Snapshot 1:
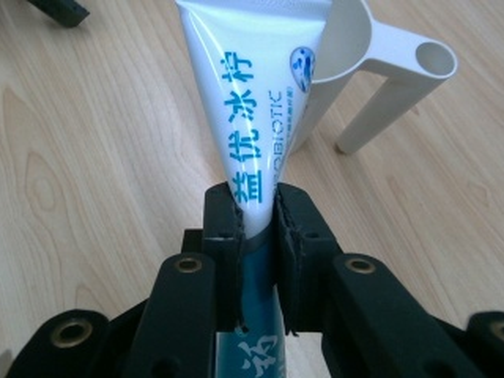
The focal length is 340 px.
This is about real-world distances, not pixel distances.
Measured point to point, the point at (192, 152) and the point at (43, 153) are 102 millimeters apart.
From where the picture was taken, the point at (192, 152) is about 239 millimeters away.
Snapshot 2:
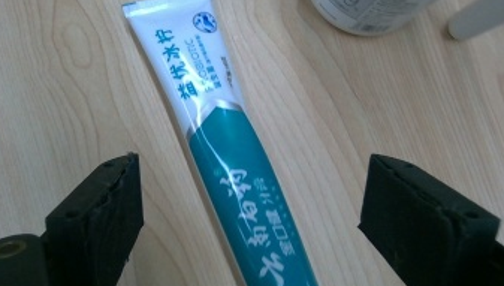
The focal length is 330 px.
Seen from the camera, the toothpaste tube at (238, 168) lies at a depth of 144 millimeters.
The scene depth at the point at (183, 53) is 154 millimeters.
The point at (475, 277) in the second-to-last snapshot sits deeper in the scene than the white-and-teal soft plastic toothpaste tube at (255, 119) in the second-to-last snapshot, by 154 millimeters.
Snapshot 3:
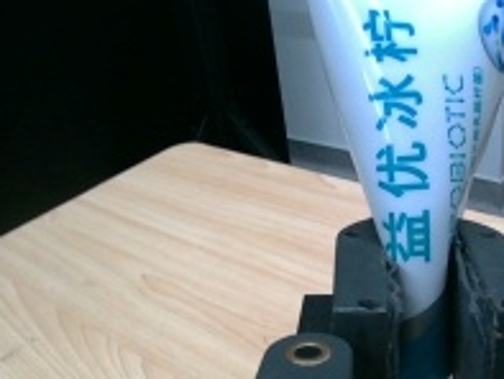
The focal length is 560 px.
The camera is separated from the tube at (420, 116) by 85 millimeters.
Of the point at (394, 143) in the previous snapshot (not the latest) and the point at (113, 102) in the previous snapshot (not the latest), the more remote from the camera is the point at (394, 143) in the previous snapshot (not the latest).
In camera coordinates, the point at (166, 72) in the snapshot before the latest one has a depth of 152 millimeters.
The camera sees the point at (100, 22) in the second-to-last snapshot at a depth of 163 millimeters.
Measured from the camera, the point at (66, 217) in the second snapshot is 61 millimeters away.
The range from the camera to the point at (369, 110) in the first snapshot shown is 212 millimeters.
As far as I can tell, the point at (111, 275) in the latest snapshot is 434 millimeters from the camera.
